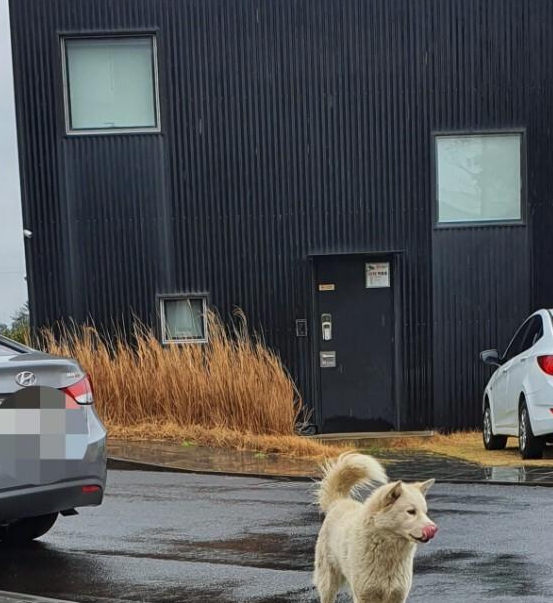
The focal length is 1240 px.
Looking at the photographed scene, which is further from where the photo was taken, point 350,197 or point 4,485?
point 350,197

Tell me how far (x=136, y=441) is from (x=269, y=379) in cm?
190

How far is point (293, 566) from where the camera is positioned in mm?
7563

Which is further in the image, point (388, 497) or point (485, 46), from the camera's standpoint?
point (485, 46)

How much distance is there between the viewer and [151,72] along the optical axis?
65.7 feet

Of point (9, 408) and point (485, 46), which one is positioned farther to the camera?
point (485, 46)

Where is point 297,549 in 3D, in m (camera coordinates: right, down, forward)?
(0.14, 1.63, 8.16)

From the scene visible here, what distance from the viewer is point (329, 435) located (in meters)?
18.9

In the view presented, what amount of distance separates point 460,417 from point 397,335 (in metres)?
1.70

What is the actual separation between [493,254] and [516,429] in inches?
249

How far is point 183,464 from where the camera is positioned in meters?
12.9

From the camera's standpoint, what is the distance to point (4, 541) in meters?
8.55

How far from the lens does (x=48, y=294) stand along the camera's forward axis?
19928 millimetres

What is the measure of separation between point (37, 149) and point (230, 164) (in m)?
3.06

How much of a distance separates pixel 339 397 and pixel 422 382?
135 centimetres

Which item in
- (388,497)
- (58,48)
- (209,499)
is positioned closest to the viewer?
(388,497)

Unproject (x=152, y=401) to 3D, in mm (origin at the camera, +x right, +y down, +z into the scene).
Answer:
(-1612, 1301, 16222)

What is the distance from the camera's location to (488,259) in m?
19.9

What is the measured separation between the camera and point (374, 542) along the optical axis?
481 cm

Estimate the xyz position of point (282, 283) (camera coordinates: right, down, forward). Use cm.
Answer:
(10, -29, 1999)

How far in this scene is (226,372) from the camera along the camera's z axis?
15.9m

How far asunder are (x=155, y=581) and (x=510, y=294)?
1360cm

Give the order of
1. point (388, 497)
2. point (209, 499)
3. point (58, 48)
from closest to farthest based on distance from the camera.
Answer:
point (388, 497) → point (209, 499) → point (58, 48)
